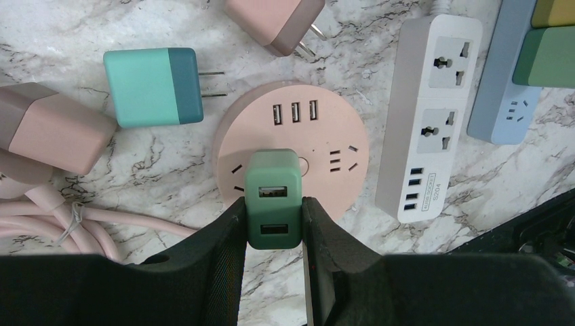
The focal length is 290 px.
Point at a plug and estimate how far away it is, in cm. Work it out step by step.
Position in the image: (152, 75)
Edges: (163, 48), (168, 124)
Size in pixels = sqrt((168 - 163)^2 + (124 - 48)^2) = 76 px
Physical size ≈ 4.0 cm
Depth = focal length * physical size / size in pixels = 290 * 4.0 / 76 = 15.3 cm
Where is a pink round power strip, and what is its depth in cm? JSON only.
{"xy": [288, 115], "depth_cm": 18.3}
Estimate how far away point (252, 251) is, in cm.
24.0
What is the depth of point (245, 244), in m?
0.115
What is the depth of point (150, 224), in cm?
20.1
